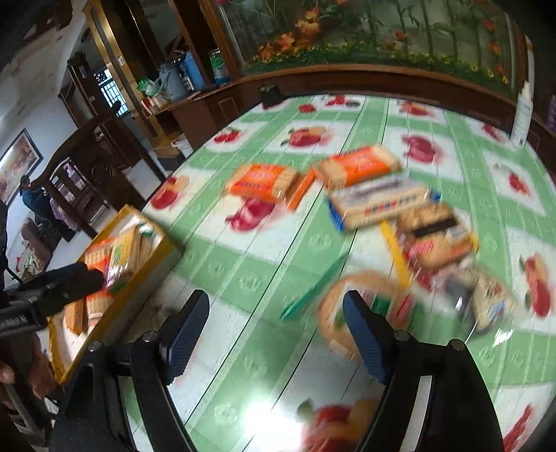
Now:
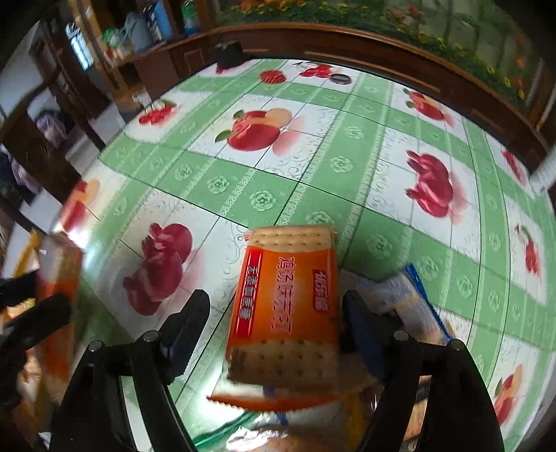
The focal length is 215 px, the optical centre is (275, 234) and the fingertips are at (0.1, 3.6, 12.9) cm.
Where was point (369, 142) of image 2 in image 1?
[376, 134]
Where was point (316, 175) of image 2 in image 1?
[347, 151]
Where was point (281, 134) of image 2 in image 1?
[322, 137]
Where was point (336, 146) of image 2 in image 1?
[357, 138]
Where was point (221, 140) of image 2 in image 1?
[284, 144]
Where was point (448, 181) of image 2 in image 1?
[431, 146]
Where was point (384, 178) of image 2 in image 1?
[387, 149]
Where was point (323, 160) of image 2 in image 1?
[350, 145]
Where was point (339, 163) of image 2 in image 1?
[360, 145]
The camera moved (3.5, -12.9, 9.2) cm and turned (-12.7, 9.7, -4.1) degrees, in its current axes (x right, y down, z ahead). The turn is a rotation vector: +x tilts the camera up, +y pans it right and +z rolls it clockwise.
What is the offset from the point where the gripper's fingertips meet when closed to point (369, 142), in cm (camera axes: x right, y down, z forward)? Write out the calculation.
In image 1: (376, 134)
Lens distortion: too large to triangulate
Depth ≈ 20.1 cm
Right of the camera ≈ 10.2 cm
Down from the camera ≈ -10.0 cm
From the fingertips = (right, down, depth) − fingertips = (10.2, -10.0, 20.1) − (0.1, 3.6, 12.9) = (10.1, -13.6, 7.2) cm
Between the fingers? no
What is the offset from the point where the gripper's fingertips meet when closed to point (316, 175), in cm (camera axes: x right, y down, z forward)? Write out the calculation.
In image 1: (347, 151)
Lens distortion: too large to triangulate
Depth ≈ 18.5 cm
Right of the camera ≈ 3.7 cm
Down from the camera ≈ -5.3 cm
From the fingertips = (right, down, depth) − fingertips = (3.7, -5.3, 18.5) − (0.1, 3.6, 12.9) = (3.6, -8.9, 5.6) cm
Between the fingers? no
